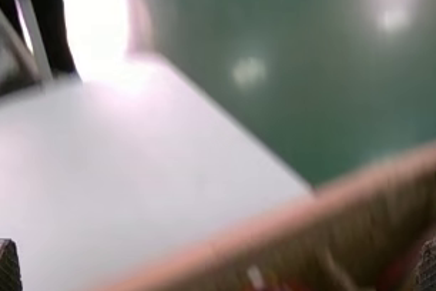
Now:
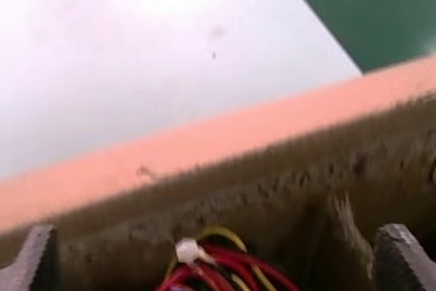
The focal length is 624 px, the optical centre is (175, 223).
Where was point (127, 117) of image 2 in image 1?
[144, 247]
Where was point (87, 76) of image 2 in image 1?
[107, 220]
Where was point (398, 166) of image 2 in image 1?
[351, 231]
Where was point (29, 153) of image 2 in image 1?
[72, 282]
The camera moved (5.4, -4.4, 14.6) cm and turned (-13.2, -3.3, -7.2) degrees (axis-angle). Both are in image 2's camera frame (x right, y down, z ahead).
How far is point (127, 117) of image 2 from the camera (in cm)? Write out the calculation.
Match in image 1: (144, 247)
Lens distortion: small
With the camera's turn undone = (144, 247) rotated by (13.2, 3.3, 7.2) degrees = (186, 100)
Parallax in x = 186 - 127 = 59 px
Pixels from centre = 186 - 175 = 11 px
Depth = (focal length × move right - pixels from centre × move ahead) / parallax = (624 × 5.4 - 11 × 14.6) / 59 = (3369.6 - 160.6) / 59 = 3209 / 59 = 54.4 cm
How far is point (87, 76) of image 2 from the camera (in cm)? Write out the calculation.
Match in image 1: (107, 220)
Lens distortion: small
With the camera's turn undone = (107, 220) rotated by (13.2, 3.3, 7.2) degrees = (152, 68)
Parallax in x = 152 - 87 = 65 px
Pixels from centre = 152 - 175 = -23 px
Depth = (focal length × move right - pixels from centre × move ahead) / parallax = (624 × 5.4 - (-23) × 14.6) / 65 = (3369.6 - (-335.8)) / 65 = 3705.4 / 65 = 57.0 cm
